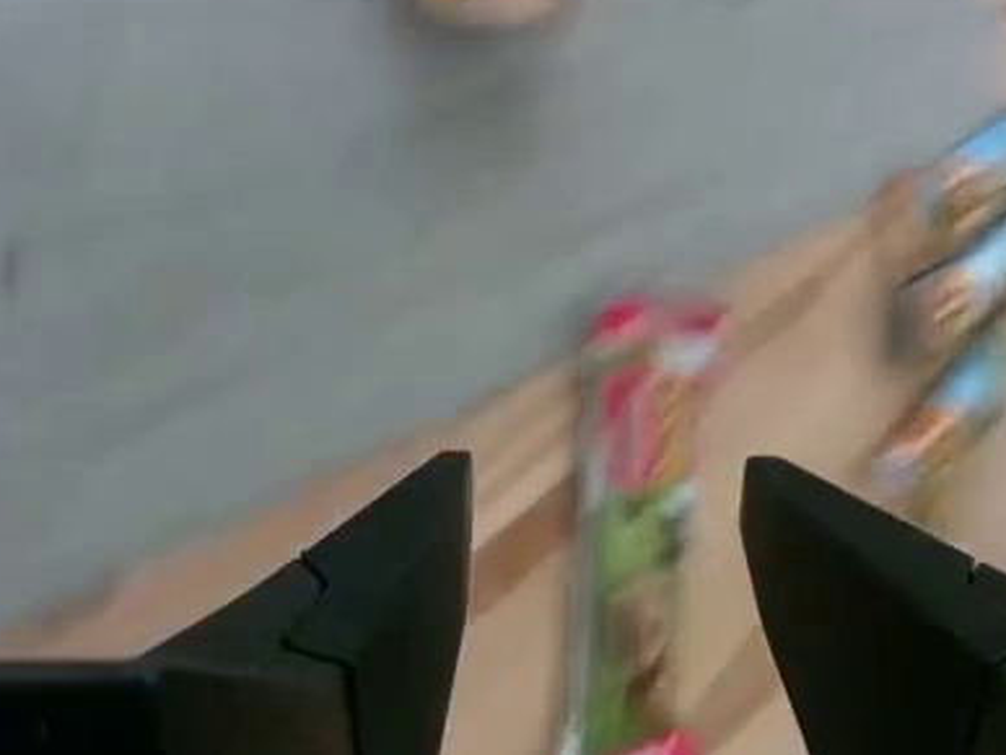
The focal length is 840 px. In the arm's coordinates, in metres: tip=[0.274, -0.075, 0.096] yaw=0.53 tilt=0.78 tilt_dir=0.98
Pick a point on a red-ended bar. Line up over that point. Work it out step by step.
Red-ended bar: at (633, 556)
Spot straight below the gripper: (295, 428)
Offset right in the picture ≈ 0.083 m
Offset up in the picture ≈ -0.040 m
Picture right, in the arm's axes = (cos(yaw), sin(yaw)) = (cos(0.53), sin(0.53)) = (0.863, 0.506)
Picture up, in the arm's axes = (-sin(yaw), cos(yaw)) = (-0.506, 0.863)
Move = offset right × picture right + offset up × picture up = 0.083 × (0.863, 0.506) + (-0.040) × (-0.506, 0.863) = (0.092, 0.007) m
New position = tip + move = (0.274, -0.075) + (0.092, 0.007) = (0.366, -0.068) m
Length of the move = √(0.092² + 0.007²) = 0.092 m
Already lined up (within 0.02 m)? 0.092 ≥ 0.02, so no
